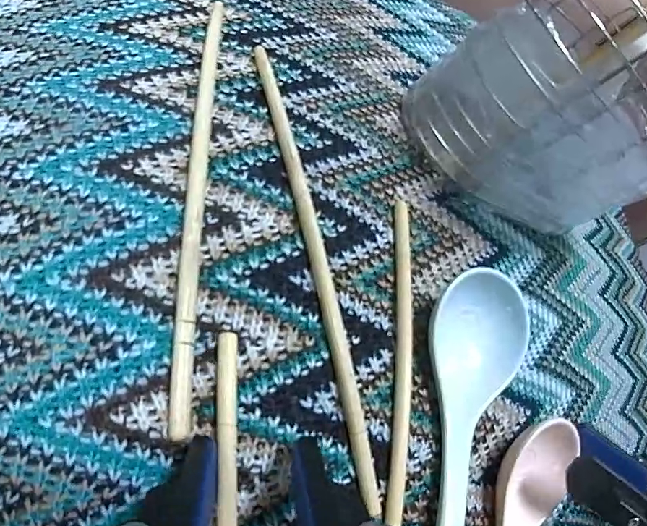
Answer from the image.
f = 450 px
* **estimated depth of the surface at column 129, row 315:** 11.8 cm
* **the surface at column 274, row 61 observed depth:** 19.2 cm
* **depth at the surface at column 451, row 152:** 20.2 cm
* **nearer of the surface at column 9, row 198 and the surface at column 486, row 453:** the surface at column 9, row 198
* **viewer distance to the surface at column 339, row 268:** 16.1 cm
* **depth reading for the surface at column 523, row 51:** 15.5 cm
